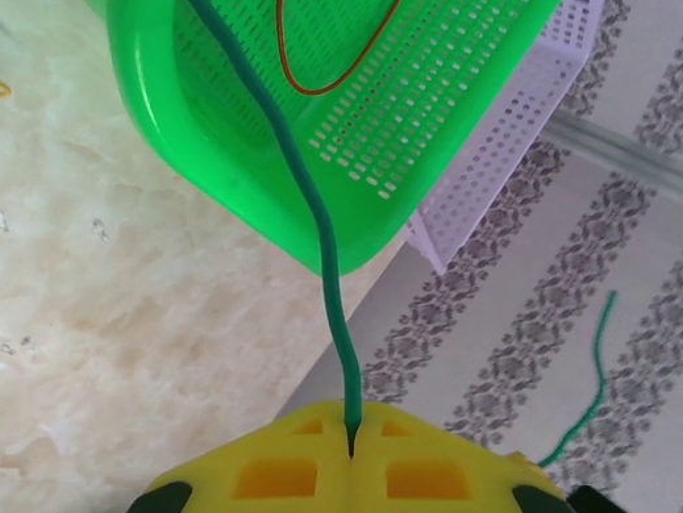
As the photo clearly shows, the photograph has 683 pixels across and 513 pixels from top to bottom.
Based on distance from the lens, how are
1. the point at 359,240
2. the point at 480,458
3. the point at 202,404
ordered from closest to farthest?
the point at 480,458 → the point at 359,240 → the point at 202,404

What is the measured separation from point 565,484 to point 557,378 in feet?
0.420

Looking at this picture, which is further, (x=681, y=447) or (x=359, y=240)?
(x=681, y=447)

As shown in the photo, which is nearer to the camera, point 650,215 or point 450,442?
point 450,442

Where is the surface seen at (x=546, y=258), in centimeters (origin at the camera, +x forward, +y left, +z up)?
(73.6, -29.4, -0.3)

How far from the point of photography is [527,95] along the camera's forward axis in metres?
0.633

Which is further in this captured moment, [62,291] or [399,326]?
[399,326]

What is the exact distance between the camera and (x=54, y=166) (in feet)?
0.769

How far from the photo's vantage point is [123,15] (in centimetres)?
12.2

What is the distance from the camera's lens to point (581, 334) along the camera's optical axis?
2.268ft

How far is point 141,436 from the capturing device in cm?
42.3

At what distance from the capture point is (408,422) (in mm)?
83

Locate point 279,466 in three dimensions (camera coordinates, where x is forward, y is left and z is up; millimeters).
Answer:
(73, 9, -29)

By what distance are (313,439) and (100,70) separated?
8.35 inches

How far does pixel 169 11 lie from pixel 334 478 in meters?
0.118

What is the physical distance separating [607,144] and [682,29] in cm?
22.2

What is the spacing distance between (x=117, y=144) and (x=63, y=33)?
0.060 m

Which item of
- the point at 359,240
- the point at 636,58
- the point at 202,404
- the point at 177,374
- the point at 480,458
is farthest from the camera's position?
the point at 636,58

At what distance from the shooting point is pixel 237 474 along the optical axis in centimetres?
7.0

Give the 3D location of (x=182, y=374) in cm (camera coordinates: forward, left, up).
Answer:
(42.2, 12.8, -9.5)

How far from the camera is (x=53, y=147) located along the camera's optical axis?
0.751 ft

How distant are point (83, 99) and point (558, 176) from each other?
707mm

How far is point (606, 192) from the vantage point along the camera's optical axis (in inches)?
29.57
